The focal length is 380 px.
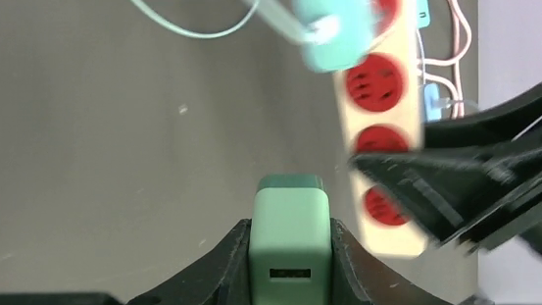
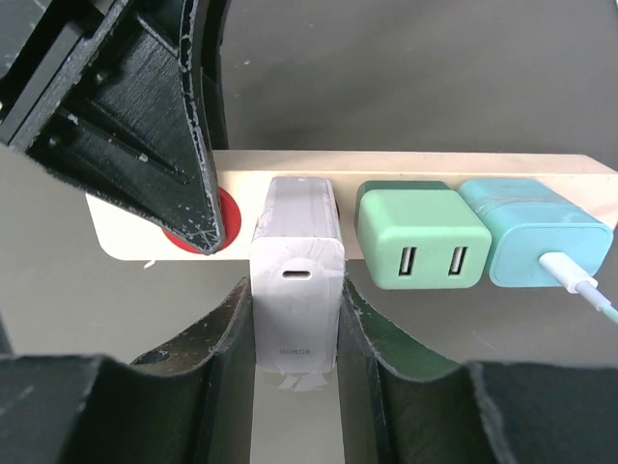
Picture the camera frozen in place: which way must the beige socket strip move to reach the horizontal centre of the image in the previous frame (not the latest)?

Left.

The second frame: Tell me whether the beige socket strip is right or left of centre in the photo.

Right.

